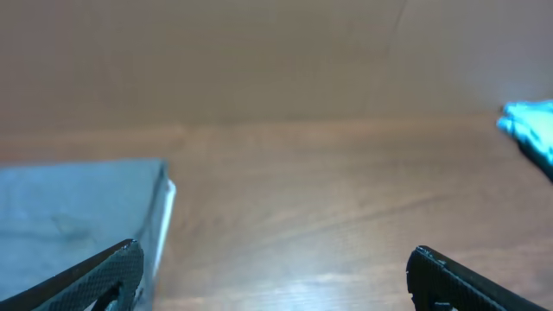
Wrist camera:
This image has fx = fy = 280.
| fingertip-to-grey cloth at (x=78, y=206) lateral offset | left 28 centimeters |
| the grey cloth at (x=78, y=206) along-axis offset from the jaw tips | 24 centimeters |
